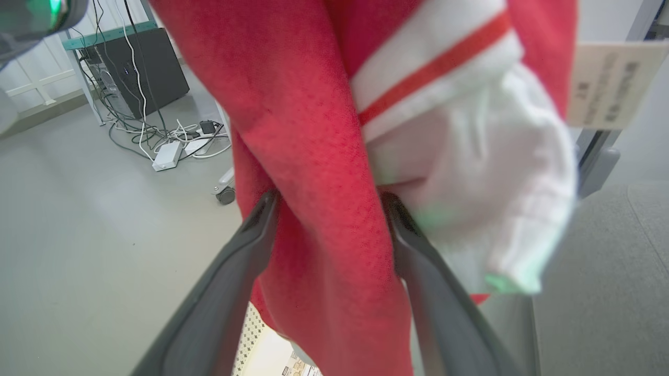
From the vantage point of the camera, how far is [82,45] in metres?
1.203

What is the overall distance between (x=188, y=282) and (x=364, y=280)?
726 millimetres

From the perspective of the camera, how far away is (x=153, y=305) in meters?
0.622

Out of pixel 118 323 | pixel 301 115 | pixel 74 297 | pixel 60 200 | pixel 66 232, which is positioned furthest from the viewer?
pixel 60 200

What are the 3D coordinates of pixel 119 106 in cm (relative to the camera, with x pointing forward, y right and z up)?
(154.1, -131.7, 49.3)

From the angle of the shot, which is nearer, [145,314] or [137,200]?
[145,314]

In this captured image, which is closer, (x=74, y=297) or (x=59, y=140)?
(x=74, y=297)

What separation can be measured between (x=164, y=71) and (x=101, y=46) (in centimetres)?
49.2

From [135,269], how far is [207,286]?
0.869 m

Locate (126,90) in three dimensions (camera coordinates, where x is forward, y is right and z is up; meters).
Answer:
(1.447, -1.197, 0.558)

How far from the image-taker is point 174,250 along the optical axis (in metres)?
0.756

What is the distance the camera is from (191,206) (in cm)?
90.7

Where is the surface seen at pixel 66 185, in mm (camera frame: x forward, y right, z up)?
(1111, -1213, -1)

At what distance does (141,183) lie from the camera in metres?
1.053

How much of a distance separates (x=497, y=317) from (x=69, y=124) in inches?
103.14

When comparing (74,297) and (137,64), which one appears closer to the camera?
(74,297)

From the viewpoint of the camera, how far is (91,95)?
155.4 centimetres

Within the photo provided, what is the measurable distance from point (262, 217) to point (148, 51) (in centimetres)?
210.2

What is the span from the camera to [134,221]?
2.866 ft

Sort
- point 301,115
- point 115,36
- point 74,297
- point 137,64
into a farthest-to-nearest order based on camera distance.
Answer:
1. point 137,64
2. point 115,36
3. point 74,297
4. point 301,115

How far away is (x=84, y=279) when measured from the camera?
0.705 meters

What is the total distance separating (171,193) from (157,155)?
32.1cm

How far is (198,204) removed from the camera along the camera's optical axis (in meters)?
0.912
